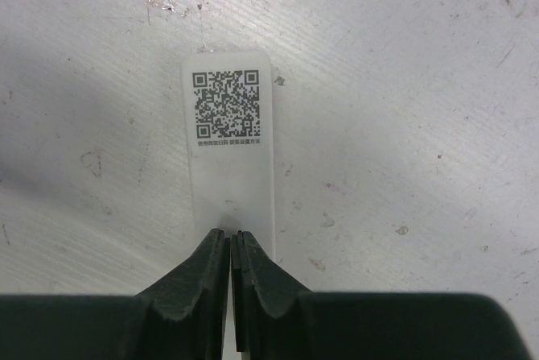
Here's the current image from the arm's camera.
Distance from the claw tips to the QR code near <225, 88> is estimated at 60 millimeters.
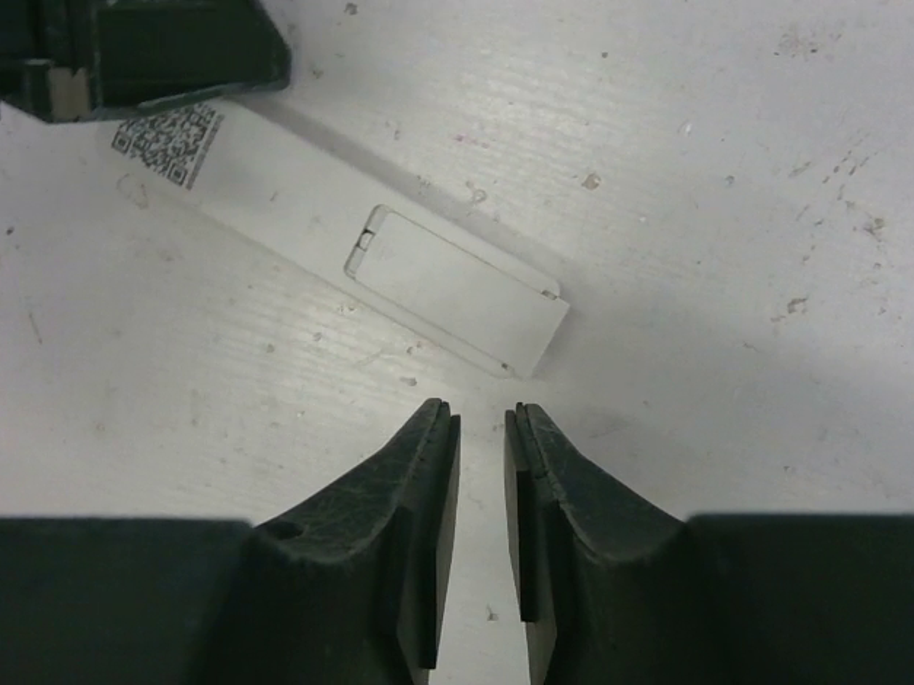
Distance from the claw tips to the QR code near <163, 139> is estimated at 132 millimeters.
